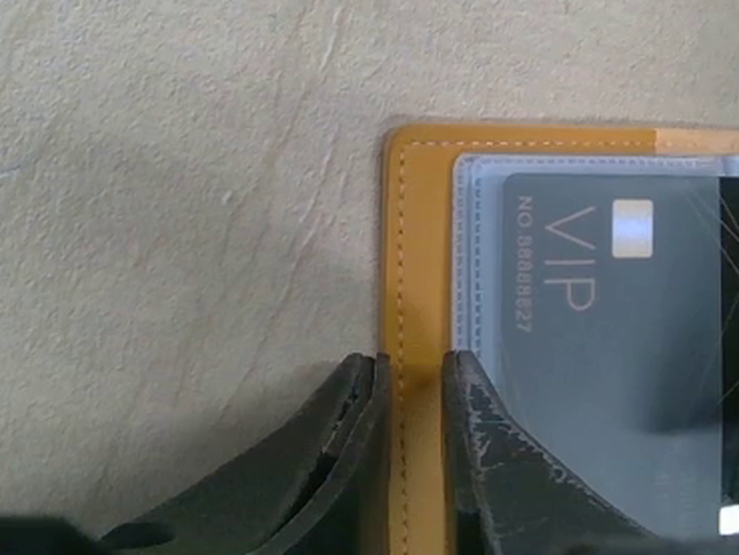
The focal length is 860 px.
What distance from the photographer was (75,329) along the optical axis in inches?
5.32

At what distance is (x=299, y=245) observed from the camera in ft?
0.481

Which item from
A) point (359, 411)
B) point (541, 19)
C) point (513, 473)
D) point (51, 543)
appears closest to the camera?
point (51, 543)

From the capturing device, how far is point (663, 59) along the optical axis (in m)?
0.170

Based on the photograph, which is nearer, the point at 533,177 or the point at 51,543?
the point at 51,543

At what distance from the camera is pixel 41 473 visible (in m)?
0.136

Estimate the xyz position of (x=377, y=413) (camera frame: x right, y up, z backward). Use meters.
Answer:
(0.002, -0.019, -0.126)

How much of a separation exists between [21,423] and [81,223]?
31 mm

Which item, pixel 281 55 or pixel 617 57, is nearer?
pixel 281 55

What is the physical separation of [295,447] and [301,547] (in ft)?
0.094

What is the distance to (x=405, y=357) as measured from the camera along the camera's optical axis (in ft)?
0.506

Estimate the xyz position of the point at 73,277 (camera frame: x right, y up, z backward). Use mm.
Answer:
(-44, 0, -134)

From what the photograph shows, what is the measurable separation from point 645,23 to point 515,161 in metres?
0.043

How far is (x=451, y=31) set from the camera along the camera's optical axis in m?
0.151

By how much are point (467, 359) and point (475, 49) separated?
0.057 metres

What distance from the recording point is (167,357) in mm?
141

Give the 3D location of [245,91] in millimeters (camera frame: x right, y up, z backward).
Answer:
(-19, 30, -139)

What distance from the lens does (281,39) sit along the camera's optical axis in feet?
0.459

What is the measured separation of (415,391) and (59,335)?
6.0cm

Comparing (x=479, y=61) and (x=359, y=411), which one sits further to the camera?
(x=479, y=61)

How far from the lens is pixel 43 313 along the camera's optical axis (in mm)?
133

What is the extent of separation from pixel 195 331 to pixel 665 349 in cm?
9.1

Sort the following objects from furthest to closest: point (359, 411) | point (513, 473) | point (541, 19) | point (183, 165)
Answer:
point (541, 19) > point (183, 165) > point (359, 411) > point (513, 473)
